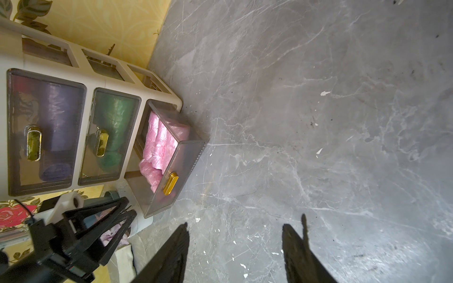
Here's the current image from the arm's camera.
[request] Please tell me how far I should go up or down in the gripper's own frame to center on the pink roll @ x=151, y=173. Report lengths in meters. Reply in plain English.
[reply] For the arm to point straight at the pink roll @ x=151, y=173, its up/down shift in the gripper frame is 0.116 m down.
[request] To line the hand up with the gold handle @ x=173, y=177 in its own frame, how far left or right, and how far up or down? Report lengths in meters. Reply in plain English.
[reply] The sideways and vertical offset from the gripper's axis to the gold handle @ x=173, y=177 is 0.105 m to the left and 0.092 m down.
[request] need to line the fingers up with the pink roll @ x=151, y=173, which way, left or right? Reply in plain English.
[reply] The lateral correction needed for the pink roll @ x=151, y=173 is to the left.
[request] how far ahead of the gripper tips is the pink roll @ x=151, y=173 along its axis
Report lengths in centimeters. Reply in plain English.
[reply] The axial distance from the jaws to the pink roll @ x=151, y=173 is 20.8 cm.
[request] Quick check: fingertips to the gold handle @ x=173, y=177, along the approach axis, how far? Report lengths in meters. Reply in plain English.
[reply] Along the tool axis, the gold handle @ x=173, y=177 sits beyond the tool tip by 0.166 m.
